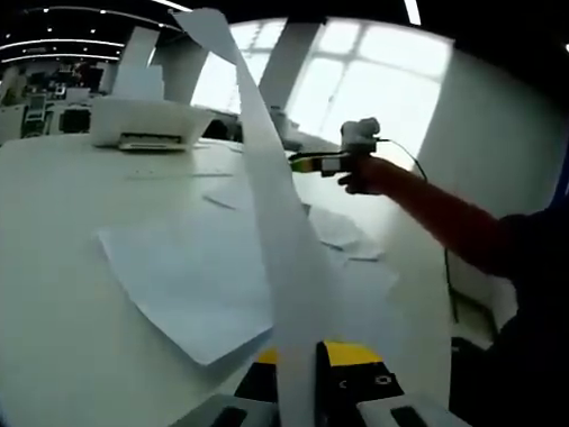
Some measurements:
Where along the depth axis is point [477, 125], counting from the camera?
Roughly 1.709 m from the viewpoint.
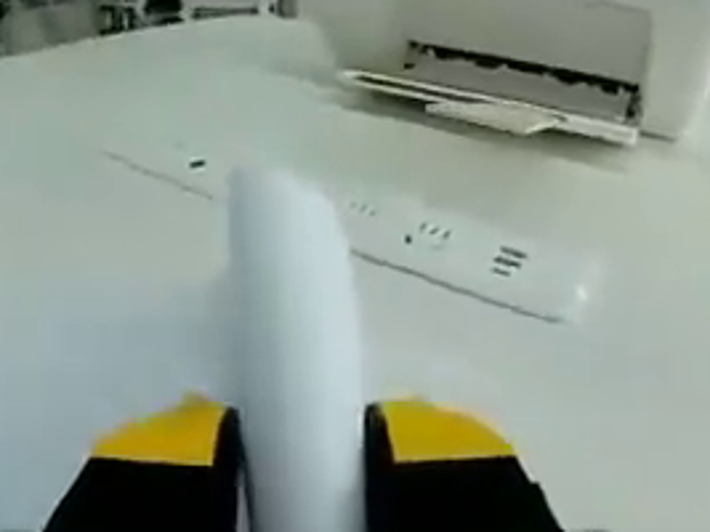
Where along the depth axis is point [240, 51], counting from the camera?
Roughly 0.654 m from the viewpoint.
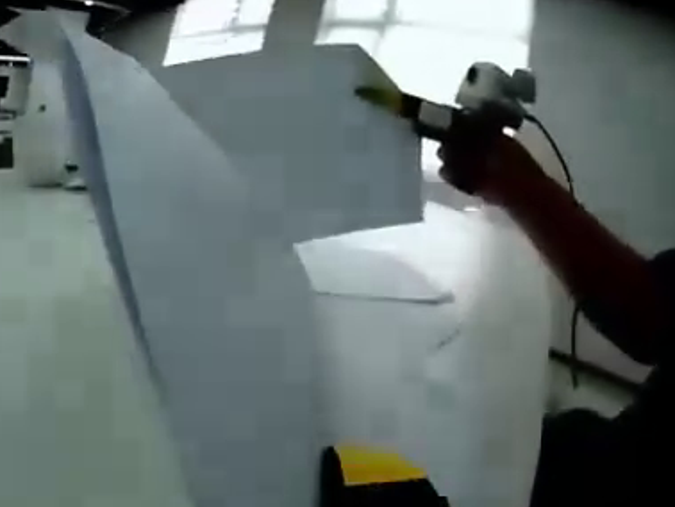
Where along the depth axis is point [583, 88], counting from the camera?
Roughly 1.969 m from the viewpoint.
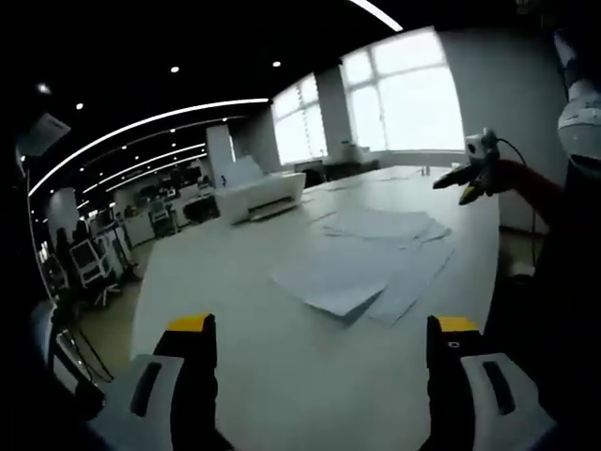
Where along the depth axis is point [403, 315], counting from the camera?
Roughly 0.243 m from the viewpoint.
